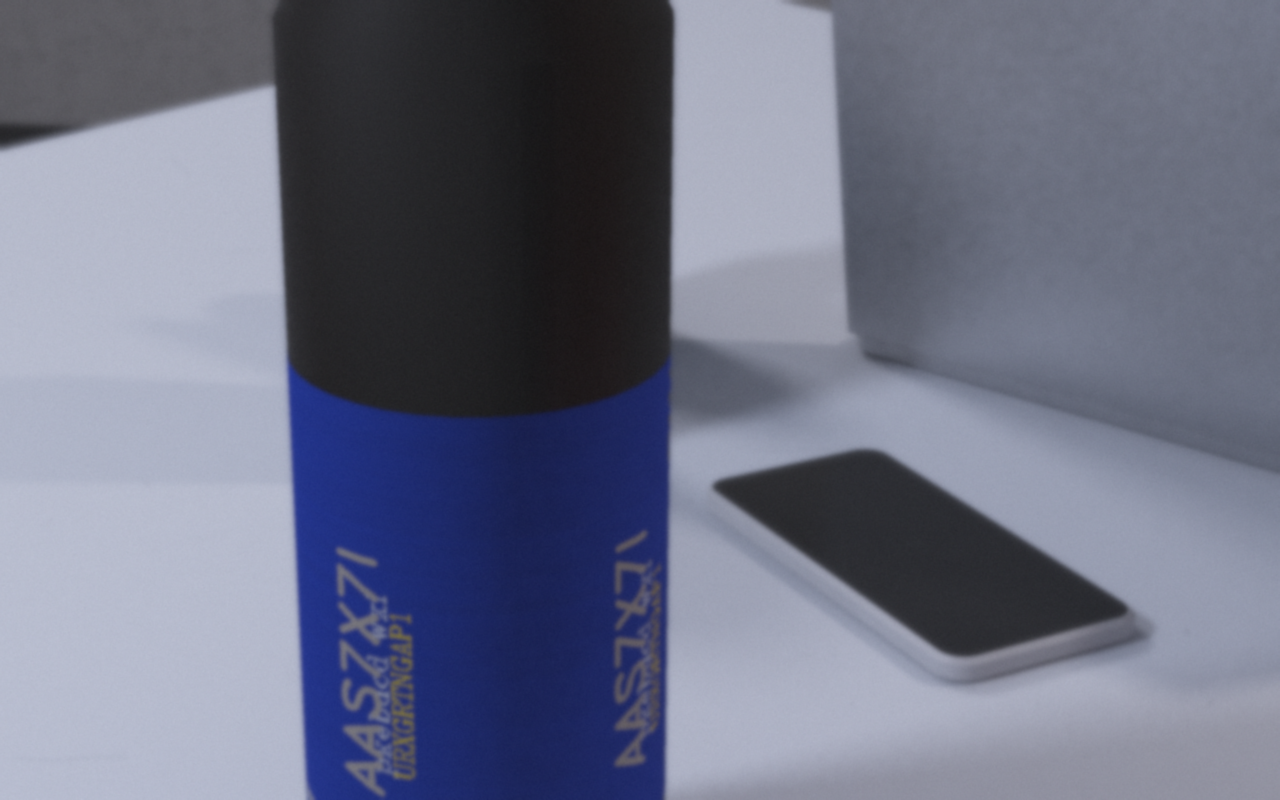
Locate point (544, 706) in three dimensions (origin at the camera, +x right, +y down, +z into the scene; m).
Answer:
(-0.021, 0.069, 0.605)

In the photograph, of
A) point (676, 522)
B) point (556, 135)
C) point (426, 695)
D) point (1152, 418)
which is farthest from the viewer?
point (1152, 418)

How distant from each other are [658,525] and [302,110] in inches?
5.01

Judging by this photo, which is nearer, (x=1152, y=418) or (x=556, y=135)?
(x=556, y=135)

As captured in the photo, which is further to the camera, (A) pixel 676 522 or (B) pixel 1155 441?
(B) pixel 1155 441

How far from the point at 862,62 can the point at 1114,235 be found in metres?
0.12

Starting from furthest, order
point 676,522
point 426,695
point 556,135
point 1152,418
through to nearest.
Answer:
1. point 1152,418
2. point 676,522
3. point 426,695
4. point 556,135

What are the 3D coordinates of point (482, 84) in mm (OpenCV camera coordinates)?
(-32, -64, 547)

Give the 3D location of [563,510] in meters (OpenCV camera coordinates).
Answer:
(-0.017, 0.024, 0.588)

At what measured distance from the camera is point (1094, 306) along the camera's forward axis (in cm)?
95.7

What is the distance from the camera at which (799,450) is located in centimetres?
95.4

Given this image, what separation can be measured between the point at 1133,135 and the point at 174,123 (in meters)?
0.57

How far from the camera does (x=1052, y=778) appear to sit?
0.74 m

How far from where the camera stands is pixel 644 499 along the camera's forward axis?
60.6 centimetres

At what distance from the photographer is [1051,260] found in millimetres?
961

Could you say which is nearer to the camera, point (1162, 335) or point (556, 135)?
point (556, 135)

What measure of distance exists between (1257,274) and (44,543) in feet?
1.36

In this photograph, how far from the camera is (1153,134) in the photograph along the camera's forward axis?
91.0 cm

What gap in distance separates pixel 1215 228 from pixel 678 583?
224mm

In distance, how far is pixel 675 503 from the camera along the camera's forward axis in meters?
0.91

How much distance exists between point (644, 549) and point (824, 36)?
92.2 centimetres

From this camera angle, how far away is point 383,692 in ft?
1.99

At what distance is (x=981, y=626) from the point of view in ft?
2.65
